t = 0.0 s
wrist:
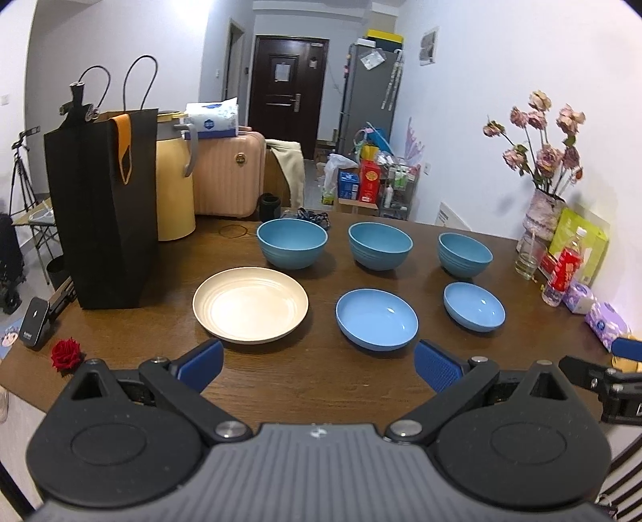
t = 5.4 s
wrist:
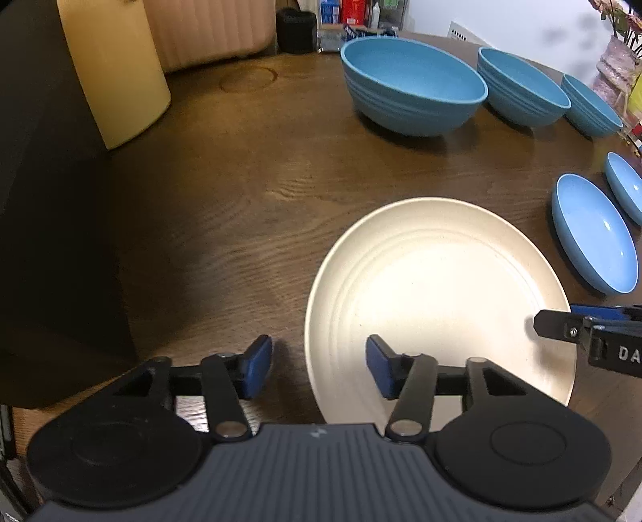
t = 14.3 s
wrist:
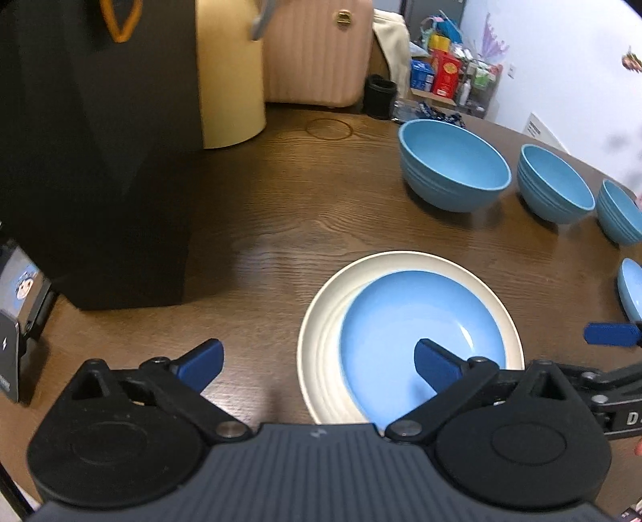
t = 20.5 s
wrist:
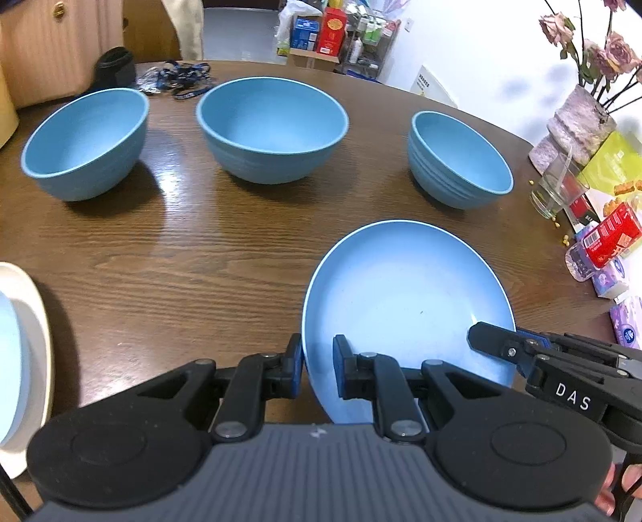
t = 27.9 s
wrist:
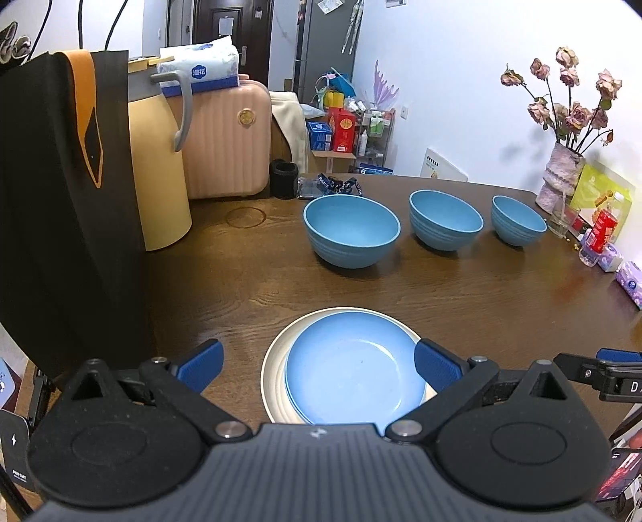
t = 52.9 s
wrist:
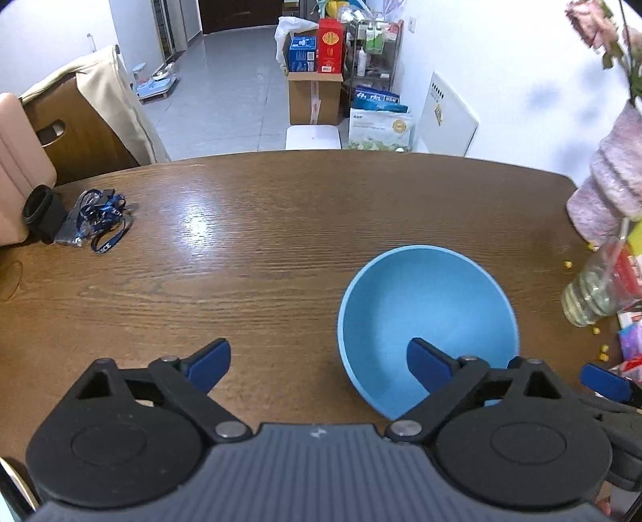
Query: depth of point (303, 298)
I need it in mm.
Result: 304 mm
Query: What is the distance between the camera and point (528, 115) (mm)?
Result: 569 mm
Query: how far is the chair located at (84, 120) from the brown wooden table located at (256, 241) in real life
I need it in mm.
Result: 502 mm
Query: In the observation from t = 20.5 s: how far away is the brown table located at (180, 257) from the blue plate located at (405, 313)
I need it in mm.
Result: 192 mm
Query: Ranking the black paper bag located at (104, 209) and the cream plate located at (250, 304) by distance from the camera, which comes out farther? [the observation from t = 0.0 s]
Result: the cream plate
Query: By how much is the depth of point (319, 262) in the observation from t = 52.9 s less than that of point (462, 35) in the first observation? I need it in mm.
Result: 1074 mm
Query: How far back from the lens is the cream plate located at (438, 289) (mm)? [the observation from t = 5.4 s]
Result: 200 mm
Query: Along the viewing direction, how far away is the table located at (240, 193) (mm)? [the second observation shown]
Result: 244 mm
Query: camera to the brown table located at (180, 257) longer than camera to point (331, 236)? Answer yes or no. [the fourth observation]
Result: no
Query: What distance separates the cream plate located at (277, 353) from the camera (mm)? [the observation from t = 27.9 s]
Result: 325 mm
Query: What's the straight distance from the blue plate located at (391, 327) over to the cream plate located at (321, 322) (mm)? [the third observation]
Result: 60 mm
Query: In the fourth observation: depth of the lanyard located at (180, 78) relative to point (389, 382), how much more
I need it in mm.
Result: 281 mm
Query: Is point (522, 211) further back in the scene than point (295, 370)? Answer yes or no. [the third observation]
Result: yes
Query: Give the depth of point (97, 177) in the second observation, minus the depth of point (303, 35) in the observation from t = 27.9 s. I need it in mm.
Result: -2195 mm
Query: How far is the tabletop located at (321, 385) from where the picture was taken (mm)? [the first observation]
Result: 409 mm
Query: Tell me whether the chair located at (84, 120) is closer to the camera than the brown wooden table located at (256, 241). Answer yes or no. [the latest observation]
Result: no
